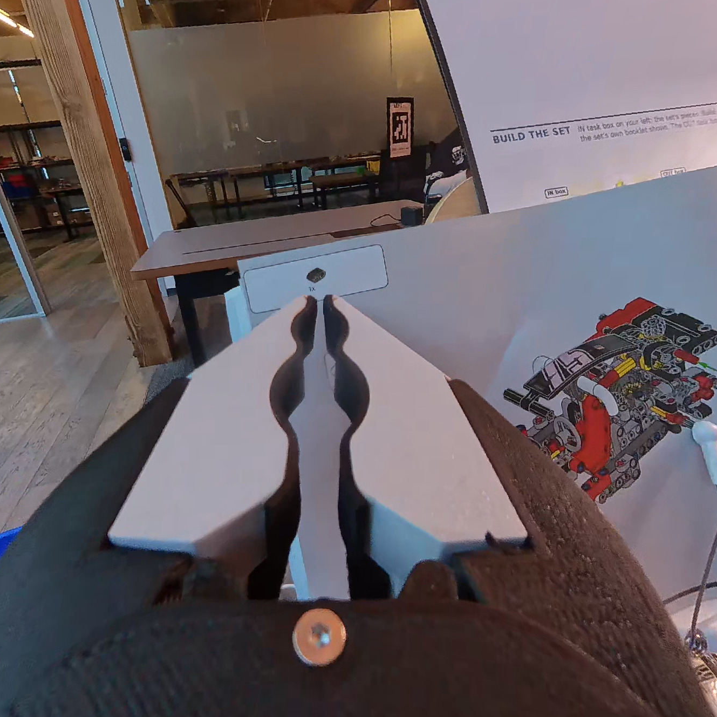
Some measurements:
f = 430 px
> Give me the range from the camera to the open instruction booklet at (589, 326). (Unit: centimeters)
19.9 centimeters
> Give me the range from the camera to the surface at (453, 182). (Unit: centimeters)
215.8 centimeters
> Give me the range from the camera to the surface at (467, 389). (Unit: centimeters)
9.7 centimeters
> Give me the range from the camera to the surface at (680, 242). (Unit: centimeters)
19.8 centimeters
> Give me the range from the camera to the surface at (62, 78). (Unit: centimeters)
168.5 centimeters
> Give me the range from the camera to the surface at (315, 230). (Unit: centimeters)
170.5 centimeters
